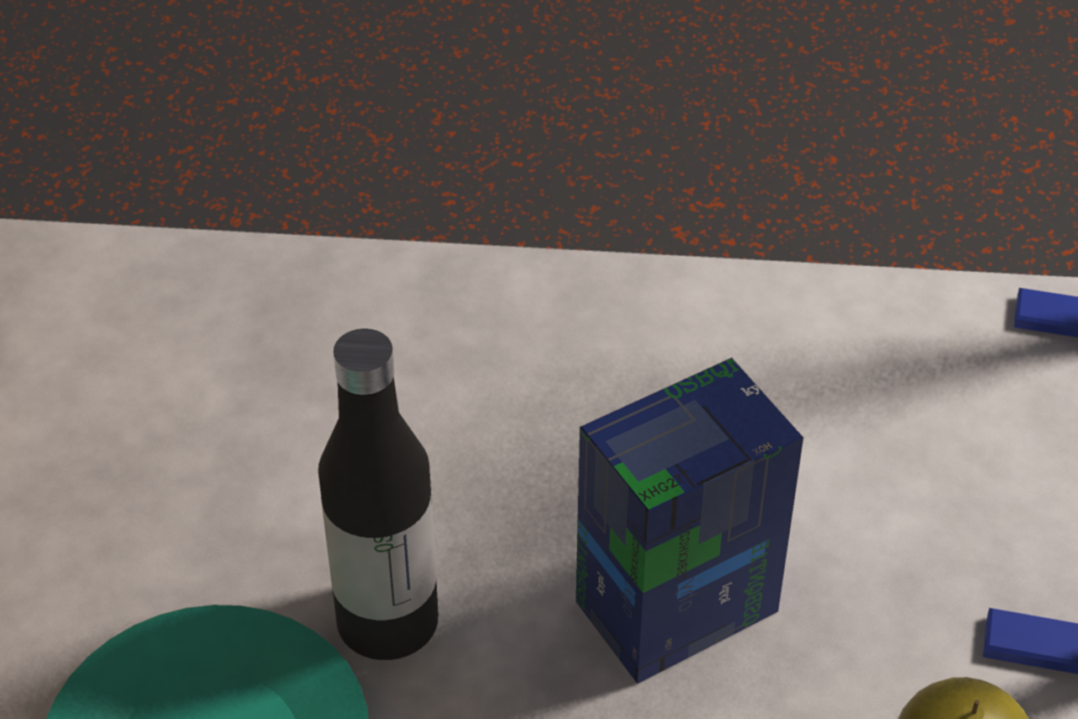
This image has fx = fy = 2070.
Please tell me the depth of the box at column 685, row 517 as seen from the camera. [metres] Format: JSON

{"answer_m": 1.090}

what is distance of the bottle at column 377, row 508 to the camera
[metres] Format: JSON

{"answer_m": 1.093}

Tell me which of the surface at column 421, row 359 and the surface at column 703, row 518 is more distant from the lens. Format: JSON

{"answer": "surface at column 421, row 359"}

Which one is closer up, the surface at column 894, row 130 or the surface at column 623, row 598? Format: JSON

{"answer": "surface at column 623, row 598"}

